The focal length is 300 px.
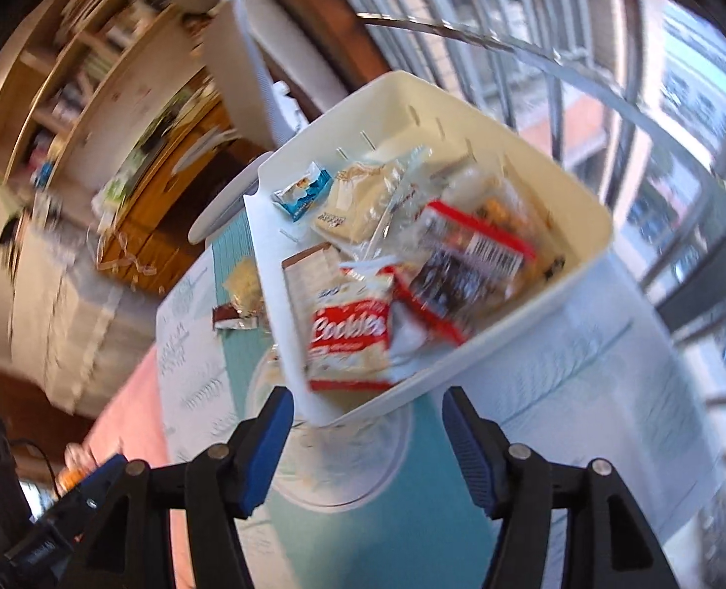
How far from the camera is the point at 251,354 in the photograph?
0.357m

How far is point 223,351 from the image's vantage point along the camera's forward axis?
38.8 centimetres

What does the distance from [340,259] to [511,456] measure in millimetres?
231

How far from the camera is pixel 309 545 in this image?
0.760ft

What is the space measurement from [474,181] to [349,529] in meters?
0.326

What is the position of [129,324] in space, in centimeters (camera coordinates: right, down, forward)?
(-120.9, 13.2, 122.0)

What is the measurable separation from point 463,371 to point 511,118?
457mm

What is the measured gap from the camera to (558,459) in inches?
6.69

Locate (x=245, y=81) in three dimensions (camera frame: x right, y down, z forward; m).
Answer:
(-0.253, -0.465, 0.499)

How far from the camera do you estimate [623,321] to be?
0.179 m

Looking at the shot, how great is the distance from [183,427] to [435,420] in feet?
1.302

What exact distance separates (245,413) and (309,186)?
29.5 centimetres

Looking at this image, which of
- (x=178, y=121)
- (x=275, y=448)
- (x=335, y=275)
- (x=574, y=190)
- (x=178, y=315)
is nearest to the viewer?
(x=275, y=448)

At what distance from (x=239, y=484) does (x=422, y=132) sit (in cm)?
40.3

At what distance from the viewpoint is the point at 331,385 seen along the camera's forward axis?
0.203 m

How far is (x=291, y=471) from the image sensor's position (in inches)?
10.77

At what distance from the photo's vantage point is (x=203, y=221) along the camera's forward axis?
511 millimetres

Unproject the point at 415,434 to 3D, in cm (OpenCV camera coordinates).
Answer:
(4.4, 11.8, 23.2)

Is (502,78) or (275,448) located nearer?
(275,448)

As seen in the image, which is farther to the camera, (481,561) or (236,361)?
(236,361)

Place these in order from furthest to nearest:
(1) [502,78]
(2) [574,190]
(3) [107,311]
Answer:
1. (3) [107,311]
2. (1) [502,78]
3. (2) [574,190]

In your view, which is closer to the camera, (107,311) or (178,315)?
(178,315)

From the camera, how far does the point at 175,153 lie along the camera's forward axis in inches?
34.67
